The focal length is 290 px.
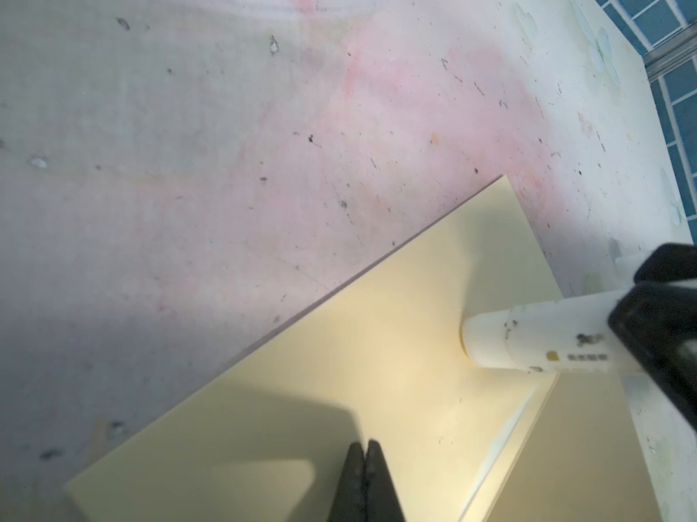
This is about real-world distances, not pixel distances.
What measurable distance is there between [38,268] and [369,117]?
123 mm

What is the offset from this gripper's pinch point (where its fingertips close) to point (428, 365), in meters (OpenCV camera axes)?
(0.030, -0.017, 0.029)

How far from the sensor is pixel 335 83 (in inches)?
5.27

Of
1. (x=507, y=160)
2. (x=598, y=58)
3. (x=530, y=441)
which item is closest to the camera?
(x=530, y=441)

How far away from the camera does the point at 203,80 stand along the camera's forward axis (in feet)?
0.345

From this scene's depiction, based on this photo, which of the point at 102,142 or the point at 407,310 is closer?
the point at 102,142

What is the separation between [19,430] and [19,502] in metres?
0.014

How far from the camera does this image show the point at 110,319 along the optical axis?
0.077 meters

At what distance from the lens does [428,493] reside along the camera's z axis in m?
0.105

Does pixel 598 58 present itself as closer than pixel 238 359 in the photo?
No

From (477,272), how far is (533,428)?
8.0 centimetres

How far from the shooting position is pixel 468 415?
123 millimetres

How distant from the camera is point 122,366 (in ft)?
0.246

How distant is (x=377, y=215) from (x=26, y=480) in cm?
12.0

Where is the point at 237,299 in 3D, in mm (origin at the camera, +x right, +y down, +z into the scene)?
(-34, 11, 92)

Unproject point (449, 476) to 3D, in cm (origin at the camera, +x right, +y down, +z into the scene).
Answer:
(4.1, 8.2, 11.1)

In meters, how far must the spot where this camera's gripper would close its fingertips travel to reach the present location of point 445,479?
0.048

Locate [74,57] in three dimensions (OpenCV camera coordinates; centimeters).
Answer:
(-7.5, -5.2, 8.9)

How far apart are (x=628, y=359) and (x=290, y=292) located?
10.5cm

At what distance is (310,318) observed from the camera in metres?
0.101

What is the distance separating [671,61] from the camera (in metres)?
0.487

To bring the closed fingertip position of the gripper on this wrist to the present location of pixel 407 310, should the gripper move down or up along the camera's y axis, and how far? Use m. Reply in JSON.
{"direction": "up", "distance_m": 0.038}

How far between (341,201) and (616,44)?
0.534 meters

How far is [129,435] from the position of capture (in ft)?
0.235

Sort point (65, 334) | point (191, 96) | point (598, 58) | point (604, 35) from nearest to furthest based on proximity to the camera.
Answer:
point (65, 334) < point (191, 96) < point (598, 58) < point (604, 35)

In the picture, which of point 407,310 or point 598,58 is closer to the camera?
point 407,310

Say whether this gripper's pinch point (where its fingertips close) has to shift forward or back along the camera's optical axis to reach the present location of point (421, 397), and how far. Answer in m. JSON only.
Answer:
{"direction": "forward", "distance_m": 0.024}
